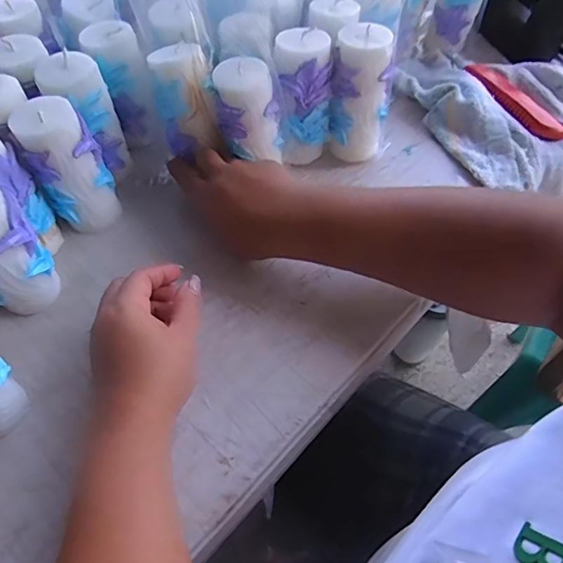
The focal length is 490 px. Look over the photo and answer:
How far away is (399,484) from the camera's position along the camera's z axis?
0.452 meters

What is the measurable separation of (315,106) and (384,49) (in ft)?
0.235

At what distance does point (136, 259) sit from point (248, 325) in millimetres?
118

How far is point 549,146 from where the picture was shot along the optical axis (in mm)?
479

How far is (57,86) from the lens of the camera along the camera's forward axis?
38.0 centimetres

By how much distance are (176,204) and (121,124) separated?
0.091 m

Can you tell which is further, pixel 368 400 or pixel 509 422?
pixel 509 422

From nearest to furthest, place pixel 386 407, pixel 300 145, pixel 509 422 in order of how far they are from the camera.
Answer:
1. pixel 300 145
2. pixel 386 407
3. pixel 509 422

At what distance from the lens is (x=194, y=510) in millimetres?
311

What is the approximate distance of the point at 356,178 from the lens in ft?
1.541

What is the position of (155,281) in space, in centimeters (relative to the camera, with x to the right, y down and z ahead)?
(-9.1, 0.0, 35.2)

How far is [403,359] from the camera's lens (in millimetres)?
1152

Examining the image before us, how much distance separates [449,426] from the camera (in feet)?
1.562

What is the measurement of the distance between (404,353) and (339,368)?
836 mm

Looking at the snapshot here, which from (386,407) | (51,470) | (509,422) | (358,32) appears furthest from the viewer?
(509,422)

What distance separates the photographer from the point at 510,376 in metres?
0.687

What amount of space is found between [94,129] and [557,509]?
40.4cm

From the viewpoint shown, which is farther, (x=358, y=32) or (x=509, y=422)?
(x=509, y=422)

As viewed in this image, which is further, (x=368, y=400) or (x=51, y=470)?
(x=368, y=400)

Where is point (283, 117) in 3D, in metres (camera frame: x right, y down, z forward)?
(0.002, -0.142, 0.424)

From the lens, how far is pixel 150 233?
43.0cm

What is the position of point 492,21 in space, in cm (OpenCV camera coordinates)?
(24.7, -30.5, 57.1)

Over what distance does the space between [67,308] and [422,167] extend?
34.5cm
